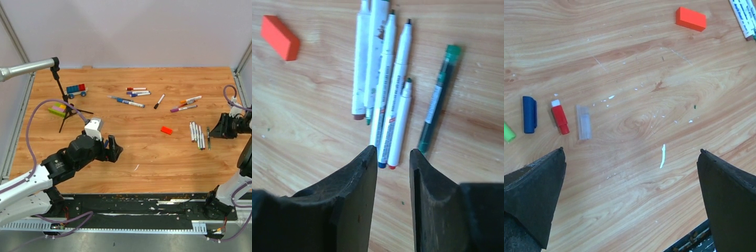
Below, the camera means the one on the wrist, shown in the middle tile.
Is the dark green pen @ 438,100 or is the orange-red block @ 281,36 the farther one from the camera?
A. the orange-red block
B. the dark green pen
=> A
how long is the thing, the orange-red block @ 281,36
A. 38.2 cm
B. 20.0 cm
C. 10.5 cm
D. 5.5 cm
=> D
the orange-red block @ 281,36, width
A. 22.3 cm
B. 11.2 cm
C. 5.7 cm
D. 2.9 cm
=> D
